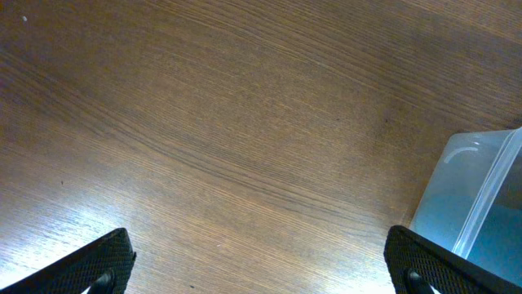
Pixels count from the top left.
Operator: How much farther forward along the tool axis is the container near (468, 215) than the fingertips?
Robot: About 9.4 centimetres.
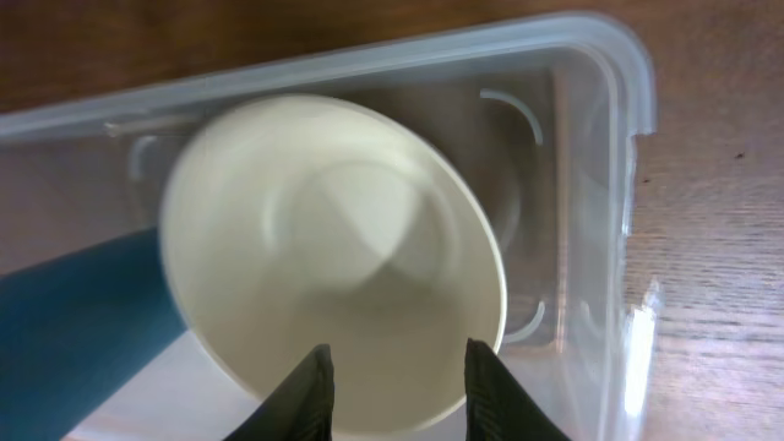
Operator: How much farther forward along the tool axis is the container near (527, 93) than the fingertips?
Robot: About 12.7 centimetres.
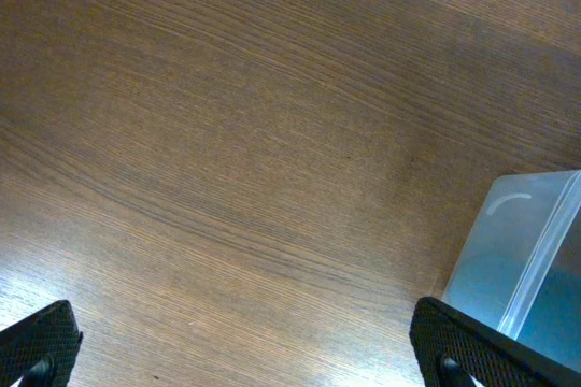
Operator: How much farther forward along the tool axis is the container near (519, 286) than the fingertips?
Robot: About 9.3 centimetres.
